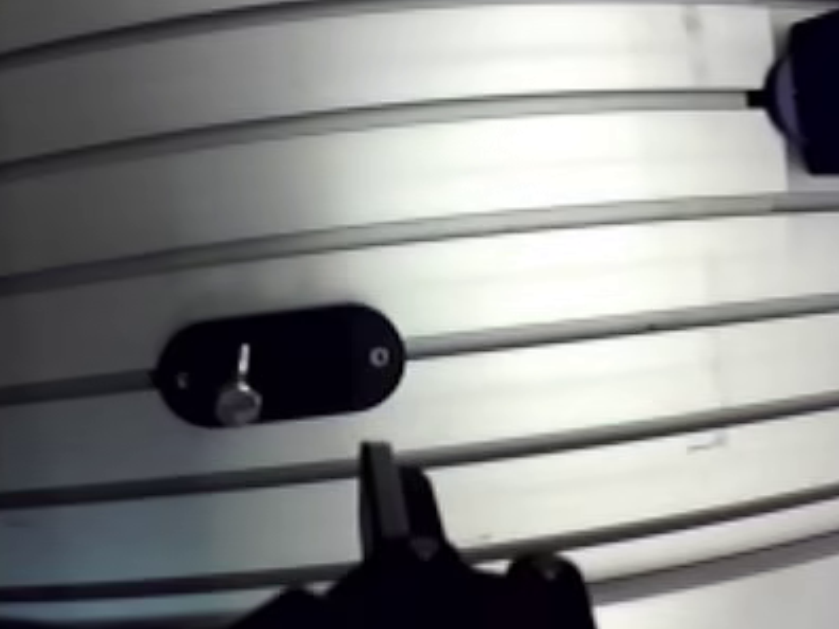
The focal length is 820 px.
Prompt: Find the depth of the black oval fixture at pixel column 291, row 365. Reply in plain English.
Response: From the viewpoint of this photo, the black oval fixture at pixel column 291, row 365 is 33.1 cm away.

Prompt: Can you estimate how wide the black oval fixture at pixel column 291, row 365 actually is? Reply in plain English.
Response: Edge to edge, the black oval fixture at pixel column 291, row 365 spans 4.4 cm.

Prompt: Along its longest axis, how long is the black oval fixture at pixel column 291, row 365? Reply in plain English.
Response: A ruler laid along the black oval fixture at pixel column 291, row 365 would read about 10.4 cm.

